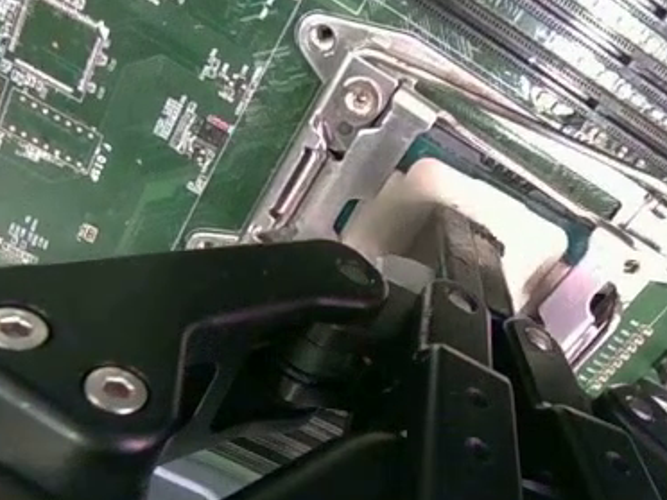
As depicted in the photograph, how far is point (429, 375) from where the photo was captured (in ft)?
0.308

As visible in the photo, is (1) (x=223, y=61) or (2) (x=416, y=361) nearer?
(2) (x=416, y=361)

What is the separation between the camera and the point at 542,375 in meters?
0.115

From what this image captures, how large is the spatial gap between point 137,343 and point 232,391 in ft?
0.098

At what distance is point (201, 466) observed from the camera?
20.6cm

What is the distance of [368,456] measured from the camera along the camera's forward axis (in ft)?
0.280

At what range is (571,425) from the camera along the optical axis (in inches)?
3.85

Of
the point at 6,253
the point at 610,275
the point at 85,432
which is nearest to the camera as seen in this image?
the point at 85,432

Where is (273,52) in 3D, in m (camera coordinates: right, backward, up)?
(-0.012, -0.149, 0.040)

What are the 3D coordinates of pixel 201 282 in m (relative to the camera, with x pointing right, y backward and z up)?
(-0.017, -0.097, -0.004)

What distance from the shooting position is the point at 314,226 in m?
0.159

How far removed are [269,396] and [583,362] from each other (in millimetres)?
98

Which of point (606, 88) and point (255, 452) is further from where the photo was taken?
point (255, 452)

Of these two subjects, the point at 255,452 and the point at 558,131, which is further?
the point at 255,452

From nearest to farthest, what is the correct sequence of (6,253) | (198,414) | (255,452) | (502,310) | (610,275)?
(198,414)
(502,310)
(610,275)
(6,253)
(255,452)

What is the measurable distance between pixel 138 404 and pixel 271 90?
93 millimetres

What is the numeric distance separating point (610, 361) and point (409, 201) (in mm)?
69

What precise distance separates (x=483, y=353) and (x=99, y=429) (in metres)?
0.062

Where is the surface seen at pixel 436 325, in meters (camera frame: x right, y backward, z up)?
(0.016, -0.112, -0.012)

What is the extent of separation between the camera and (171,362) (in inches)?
3.19

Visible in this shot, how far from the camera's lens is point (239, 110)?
0.156 metres

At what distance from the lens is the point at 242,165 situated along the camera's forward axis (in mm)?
161

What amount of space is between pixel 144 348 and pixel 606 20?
10.8cm
